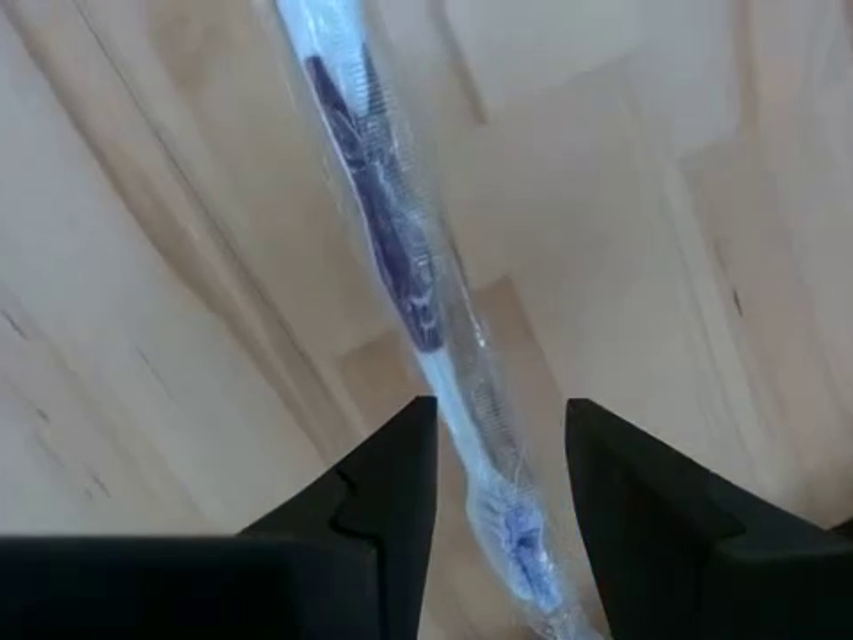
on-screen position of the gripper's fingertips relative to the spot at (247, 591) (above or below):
above
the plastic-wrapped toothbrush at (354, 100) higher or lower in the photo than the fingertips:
higher
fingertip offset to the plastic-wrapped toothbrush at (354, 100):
2.9 centimetres left / 5.7 centimetres up / 2.5 centimetres forward
